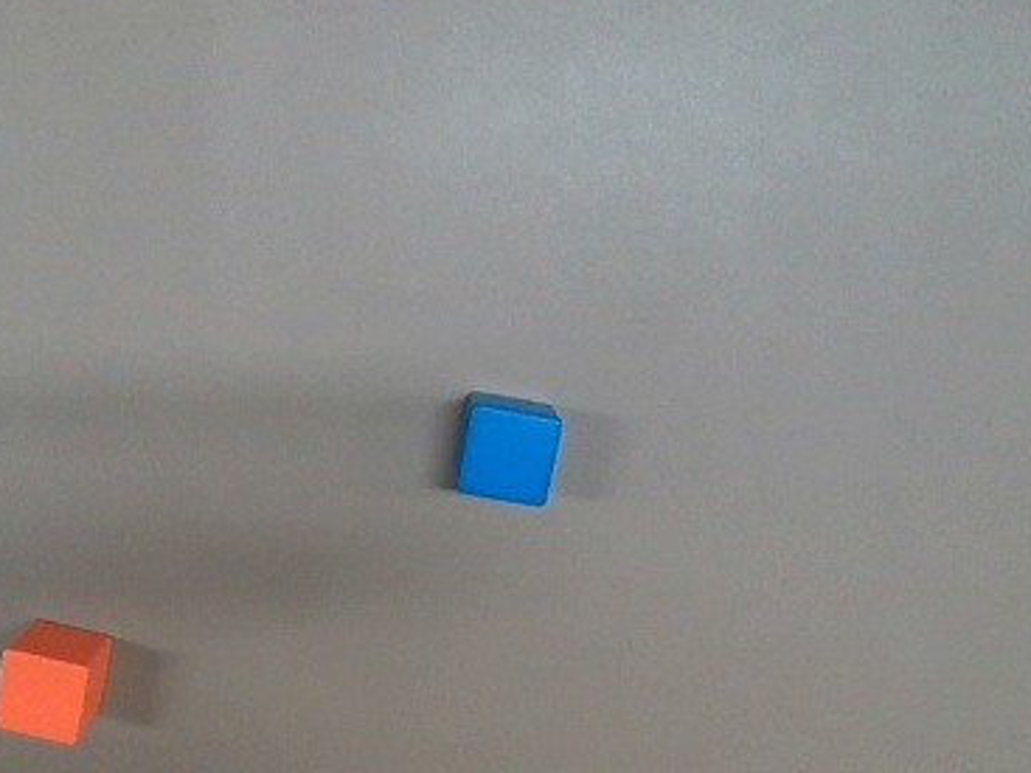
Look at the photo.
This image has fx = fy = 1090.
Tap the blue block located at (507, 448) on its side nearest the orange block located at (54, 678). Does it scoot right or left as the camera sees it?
right

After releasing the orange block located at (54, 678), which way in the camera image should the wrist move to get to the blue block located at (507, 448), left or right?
right

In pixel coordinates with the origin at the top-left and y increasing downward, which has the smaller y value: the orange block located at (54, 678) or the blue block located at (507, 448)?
the blue block

